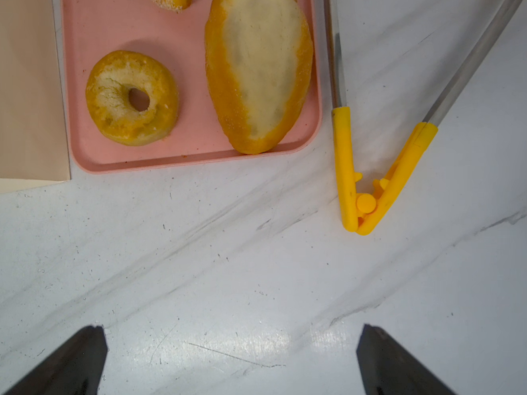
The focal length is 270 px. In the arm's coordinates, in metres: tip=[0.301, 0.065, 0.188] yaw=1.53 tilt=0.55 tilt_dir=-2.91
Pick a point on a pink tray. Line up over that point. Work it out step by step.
Pink tray: pixel (113, 20)
Where the gripper would land: (262, 255)
Error right in the image: about -0.165 m
Error up in the image: about 0.238 m
Image right, in the arm's axes = (cos(yaw), sin(yaw)) = (cos(1.53), sin(1.53)) = (0.041, 0.999)
Image up, in the arm's axes = (-sin(yaw), cos(yaw)) = (-0.999, 0.041)
Move = error right * image right + error up * image up = -0.165 * (0.041, 0.999) + 0.238 * (-0.999, 0.041) = (-0.245, -0.155) m
Goal = tip + move = (0.301, 0.065) + (-0.245, -0.155) = (0.056, -0.090) m
Distance to move = sqrt((-0.245)^2 + (-0.155)^2) = 0.290 m
Already lined up (within 0.02 m)? 0.290 >= 0.02, so no
